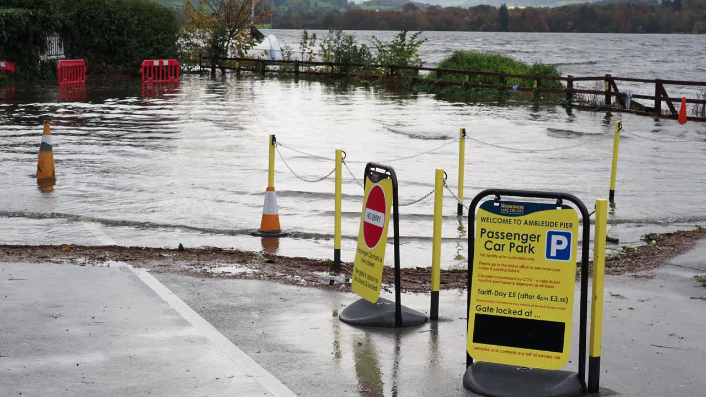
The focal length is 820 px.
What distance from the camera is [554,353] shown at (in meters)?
5.38

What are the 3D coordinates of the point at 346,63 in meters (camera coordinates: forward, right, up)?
(43.88, -0.34, 7.23)

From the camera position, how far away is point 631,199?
1380 centimetres

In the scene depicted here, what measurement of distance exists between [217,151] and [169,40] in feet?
95.1

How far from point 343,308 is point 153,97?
2699 cm

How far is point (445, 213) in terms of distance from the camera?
1259 centimetres

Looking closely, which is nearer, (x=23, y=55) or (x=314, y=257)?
(x=314, y=257)

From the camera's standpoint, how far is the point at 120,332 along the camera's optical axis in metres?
6.25

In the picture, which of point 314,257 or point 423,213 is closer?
point 314,257

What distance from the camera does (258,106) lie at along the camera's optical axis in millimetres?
29828

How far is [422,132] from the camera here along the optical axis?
2283 centimetres

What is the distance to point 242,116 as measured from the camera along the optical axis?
26.3 meters

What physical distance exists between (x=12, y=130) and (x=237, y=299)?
53.0ft

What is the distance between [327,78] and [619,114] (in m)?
19.1

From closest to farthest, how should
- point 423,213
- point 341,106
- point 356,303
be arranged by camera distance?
point 356,303 → point 423,213 → point 341,106

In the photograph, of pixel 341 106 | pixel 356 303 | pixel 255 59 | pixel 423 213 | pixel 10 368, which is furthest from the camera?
pixel 255 59

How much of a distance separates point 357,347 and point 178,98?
27.7 metres

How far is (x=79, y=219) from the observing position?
37.7 ft

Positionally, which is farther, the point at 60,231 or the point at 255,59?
the point at 255,59

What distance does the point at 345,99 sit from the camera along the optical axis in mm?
33531

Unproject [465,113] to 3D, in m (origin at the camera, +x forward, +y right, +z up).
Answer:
(28.31, 3.90, 2.93)

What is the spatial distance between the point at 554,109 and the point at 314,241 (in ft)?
72.6

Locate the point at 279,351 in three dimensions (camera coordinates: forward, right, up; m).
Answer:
(6.00, -0.54, -1.12)
